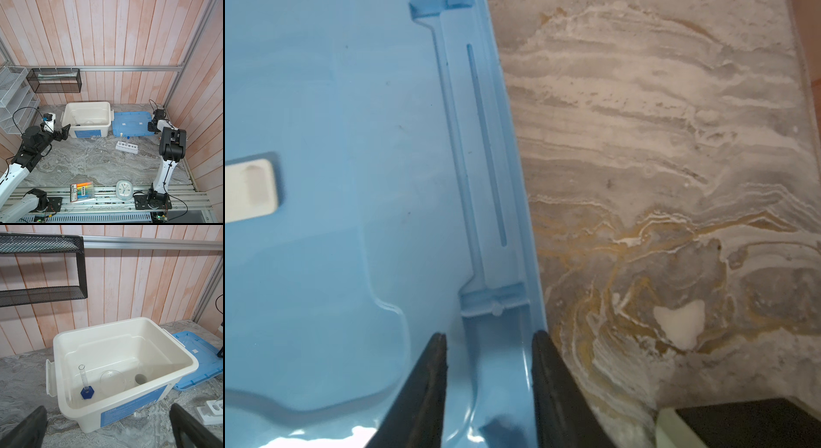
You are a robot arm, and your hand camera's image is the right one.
1. Along the gripper's forward direction, how far do the fingertips have left to the blue lid at pixel [274, 62]? (in millimeters) Reply in plain English.
About 54 mm.
2. Which way is the blue lid at pixel [274, 62] from the fingertips, left or right, and how far? (in millimeters) Reply in plain English.
From here, 78 mm left.
3. To have my jaws aim straight at the blue lid at pixel [274, 62], which way in my camera view: up or down? Reply in plain English.
Up, in the image.
